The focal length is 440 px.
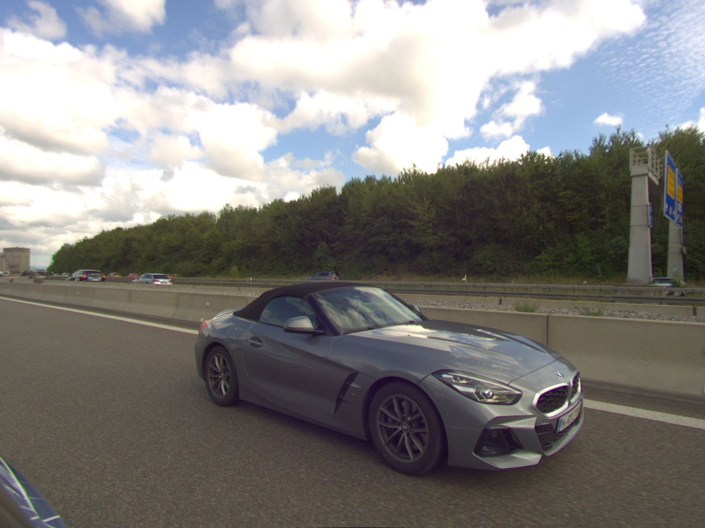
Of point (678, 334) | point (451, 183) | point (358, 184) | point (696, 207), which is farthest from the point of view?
point (358, 184)

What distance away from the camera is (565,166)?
159 ft

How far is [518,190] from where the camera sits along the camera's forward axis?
4943 centimetres

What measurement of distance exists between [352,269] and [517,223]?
25.3 m

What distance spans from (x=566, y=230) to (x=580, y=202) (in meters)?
3.44

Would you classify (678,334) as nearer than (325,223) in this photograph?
Yes

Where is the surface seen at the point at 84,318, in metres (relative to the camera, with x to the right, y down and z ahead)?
(-8.20, 1.62, 13.75)

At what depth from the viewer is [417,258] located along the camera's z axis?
5746 cm

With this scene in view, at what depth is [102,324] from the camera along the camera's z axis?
39.4 ft

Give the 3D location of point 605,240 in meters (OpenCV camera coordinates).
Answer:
(25.64, -2.37, 43.73)

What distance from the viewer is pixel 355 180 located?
77.4 metres

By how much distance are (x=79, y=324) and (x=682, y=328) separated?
1305 centimetres

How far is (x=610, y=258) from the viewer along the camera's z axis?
135ft

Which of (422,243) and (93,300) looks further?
(422,243)

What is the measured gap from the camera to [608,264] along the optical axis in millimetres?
42225

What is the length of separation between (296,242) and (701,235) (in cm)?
5474

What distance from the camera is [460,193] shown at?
186 feet

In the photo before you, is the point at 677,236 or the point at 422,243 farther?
the point at 422,243

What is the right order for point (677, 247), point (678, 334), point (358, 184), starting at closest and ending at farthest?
point (678, 334) < point (677, 247) < point (358, 184)

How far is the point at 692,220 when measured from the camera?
4292cm

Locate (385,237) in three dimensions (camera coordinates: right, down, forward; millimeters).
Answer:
(4650, -3556, 60282)

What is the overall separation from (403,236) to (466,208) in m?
11.6

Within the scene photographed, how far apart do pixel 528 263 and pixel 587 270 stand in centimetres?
659
